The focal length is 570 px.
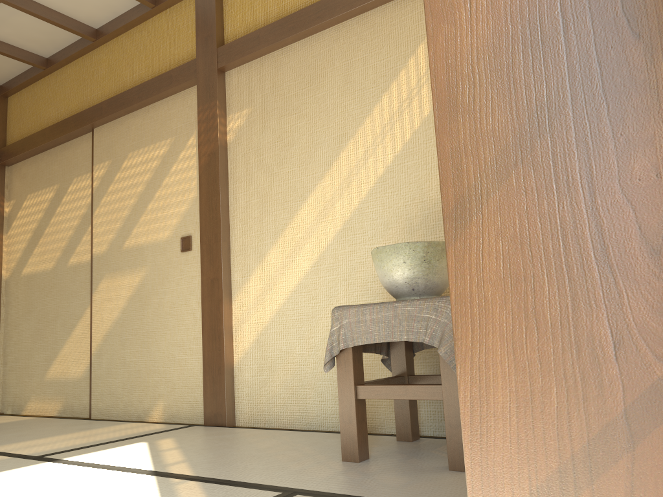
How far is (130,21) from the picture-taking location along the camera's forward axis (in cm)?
429

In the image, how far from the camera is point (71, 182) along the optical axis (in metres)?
4.71

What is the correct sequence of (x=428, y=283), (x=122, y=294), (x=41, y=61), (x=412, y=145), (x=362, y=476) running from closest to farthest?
(x=362, y=476), (x=428, y=283), (x=412, y=145), (x=122, y=294), (x=41, y=61)

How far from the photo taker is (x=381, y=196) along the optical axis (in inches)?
117

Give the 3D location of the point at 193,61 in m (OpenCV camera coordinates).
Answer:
(-0.92, -1.25, 3.83)

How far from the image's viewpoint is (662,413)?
0.37 meters

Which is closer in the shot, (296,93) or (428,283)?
(428,283)

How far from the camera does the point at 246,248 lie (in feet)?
11.4

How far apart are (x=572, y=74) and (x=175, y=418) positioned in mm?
3692

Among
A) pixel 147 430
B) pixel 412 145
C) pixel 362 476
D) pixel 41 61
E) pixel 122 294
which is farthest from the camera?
pixel 41 61

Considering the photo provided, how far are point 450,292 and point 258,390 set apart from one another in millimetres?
3011

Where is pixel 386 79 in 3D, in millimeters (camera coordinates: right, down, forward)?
(288, -892, 3026)

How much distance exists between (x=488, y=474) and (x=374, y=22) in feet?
9.91

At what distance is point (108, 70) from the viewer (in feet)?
14.8

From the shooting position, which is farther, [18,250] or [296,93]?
[18,250]

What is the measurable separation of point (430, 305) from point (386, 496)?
2.17 feet

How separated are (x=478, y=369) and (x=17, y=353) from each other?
5369 mm

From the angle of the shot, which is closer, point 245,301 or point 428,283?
point 428,283

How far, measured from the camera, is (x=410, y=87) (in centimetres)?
294

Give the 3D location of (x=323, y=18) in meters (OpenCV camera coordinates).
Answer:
(-0.05, -1.29, 3.22)

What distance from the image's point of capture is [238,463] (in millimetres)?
2267

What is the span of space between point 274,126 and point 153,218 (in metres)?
1.20

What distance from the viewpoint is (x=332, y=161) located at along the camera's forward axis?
3.17 m
